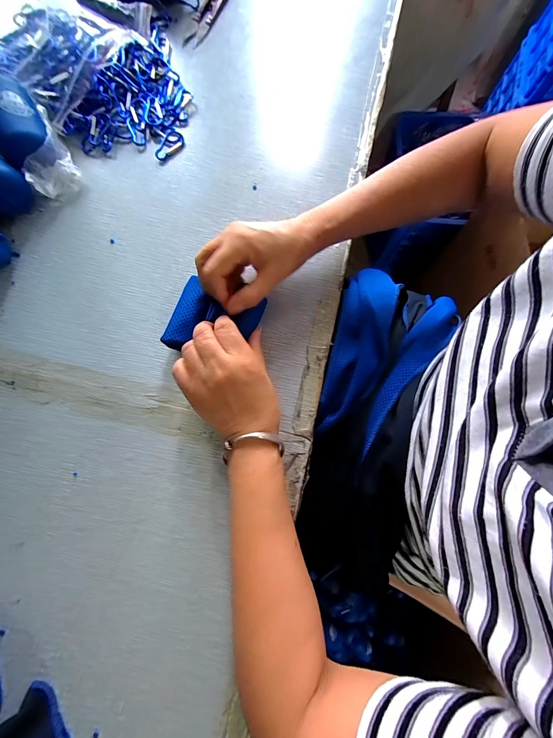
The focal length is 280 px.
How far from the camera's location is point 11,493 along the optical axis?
28.0 centimetres

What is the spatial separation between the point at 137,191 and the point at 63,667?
1.627 ft

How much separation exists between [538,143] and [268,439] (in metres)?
0.306

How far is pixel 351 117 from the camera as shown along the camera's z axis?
15.01 inches

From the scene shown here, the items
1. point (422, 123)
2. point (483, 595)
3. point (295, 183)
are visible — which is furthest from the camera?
point (422, 123)

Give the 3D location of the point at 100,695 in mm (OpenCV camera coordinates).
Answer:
(-155, 286, 249)

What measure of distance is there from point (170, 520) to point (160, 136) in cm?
45.9

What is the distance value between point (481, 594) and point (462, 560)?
1.7cm

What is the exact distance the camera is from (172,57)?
39.4 cm

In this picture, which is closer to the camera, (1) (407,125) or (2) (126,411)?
(2) (126,411)

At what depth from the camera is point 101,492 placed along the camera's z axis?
0.279 metres

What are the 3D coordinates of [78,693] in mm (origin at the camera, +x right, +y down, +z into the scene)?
(-174, 285, 250)

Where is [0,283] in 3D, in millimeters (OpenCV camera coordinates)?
(-316, -97, 326)

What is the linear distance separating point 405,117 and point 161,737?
1.515m

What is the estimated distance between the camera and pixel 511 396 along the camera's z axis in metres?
0.179

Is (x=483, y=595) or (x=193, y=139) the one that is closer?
(x=483, y=595)

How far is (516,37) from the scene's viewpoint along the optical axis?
1331mm

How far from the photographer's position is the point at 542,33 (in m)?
1.026

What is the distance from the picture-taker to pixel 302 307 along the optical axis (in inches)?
12.70

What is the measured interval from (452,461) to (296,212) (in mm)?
312

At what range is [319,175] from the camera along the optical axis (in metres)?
0.359

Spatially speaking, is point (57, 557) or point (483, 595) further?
point (57, 557)

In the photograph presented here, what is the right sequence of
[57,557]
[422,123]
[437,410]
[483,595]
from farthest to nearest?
[422,123], [57,557], [437,410], [483,595]
